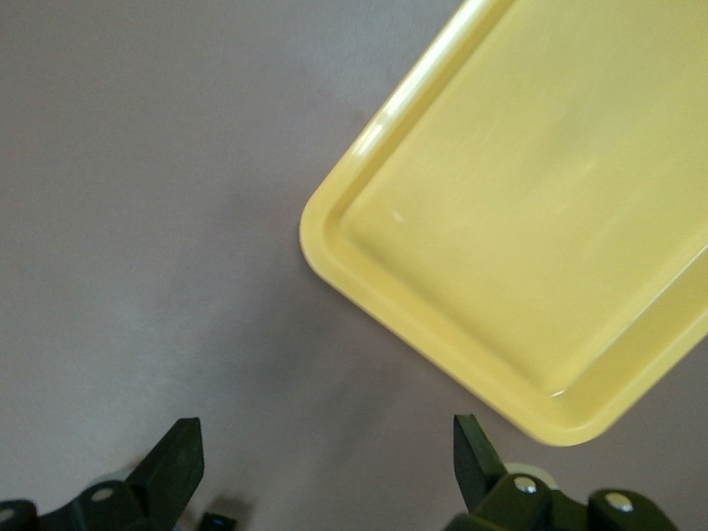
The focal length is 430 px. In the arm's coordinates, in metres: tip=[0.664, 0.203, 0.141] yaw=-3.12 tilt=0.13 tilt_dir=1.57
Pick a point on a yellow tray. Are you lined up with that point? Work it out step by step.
Yellow tray: at (531, 221)
Spot straight below the gripper: (339, 302)
Gap right in the image ≈ 0.132 m
Gap up in the image ≈ 0.055 m
Image right, in the arm's axes = (cos(yaw), sin(yaw)) = (cos(-3.12), sin(-3.12)) = (-1.000, -0.022)
Image up, in the arm's axes = (-sin(yaw), cos(yaw)) = (0.022, -1.000)
Move = gap right × image right + gap up × image up = 0.132 × (-1.000, -0.022) + 0.055 × (0.022, -1.000) = (-0.131, -0.058) m
Goal = tip + move = (0.664, 0.203) + (-0.131, -0.058) = (0.533, 0.145) m
Distance to move = √((-0.131)² + (-0.058)²) = 0.143 m
Lined up (within 0.02 m)? 0.143 ≥ 0.02, so no
